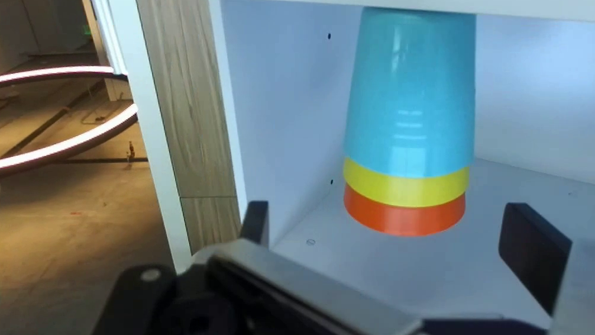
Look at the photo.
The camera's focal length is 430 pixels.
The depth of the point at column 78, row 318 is 292.1 centimetres.
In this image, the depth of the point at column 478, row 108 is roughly 47.5 centimetres.
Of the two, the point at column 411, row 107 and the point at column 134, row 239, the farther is the point at column 134, row 239.
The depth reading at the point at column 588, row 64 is 39.9 centimetres.
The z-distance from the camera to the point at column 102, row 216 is 385.6 centimetres.
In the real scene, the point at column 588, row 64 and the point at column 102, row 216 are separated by 401.9 centimetres, point to point.
